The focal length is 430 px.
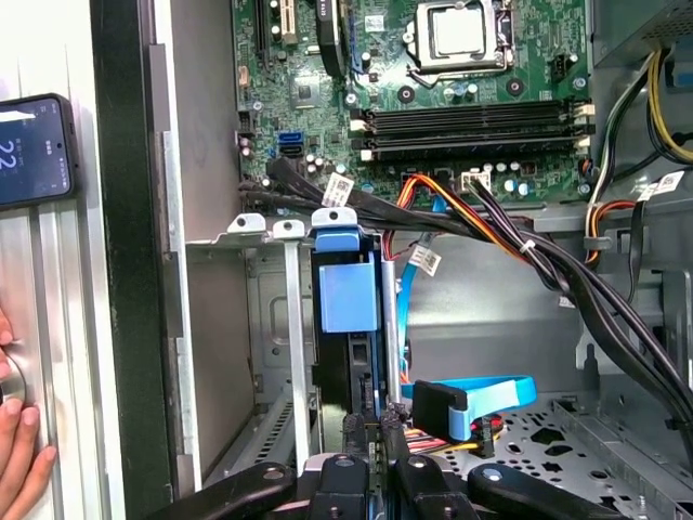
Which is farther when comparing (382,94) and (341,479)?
(382,94)

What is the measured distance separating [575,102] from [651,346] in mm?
169

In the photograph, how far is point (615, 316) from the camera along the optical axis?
0.234 meters

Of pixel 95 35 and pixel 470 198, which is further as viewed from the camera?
pixel 470 198

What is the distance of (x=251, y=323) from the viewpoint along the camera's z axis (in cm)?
32.4

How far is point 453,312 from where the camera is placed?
1.052ft

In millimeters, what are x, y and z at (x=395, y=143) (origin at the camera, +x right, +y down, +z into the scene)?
(34, -83, 289)

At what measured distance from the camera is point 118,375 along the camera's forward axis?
0.508ft

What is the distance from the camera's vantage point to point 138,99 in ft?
0.494

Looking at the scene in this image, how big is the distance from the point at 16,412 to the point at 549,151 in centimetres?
44.1

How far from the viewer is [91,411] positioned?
34.1 cm

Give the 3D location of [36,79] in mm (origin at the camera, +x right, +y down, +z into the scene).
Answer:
(-240, -145, 330)

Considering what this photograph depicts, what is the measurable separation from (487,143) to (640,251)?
10.7 cm

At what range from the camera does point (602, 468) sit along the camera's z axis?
22.7cm

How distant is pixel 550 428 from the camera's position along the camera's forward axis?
281mm

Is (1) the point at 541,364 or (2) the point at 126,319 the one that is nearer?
(2) the point at 126,319

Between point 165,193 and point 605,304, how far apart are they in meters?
0.217
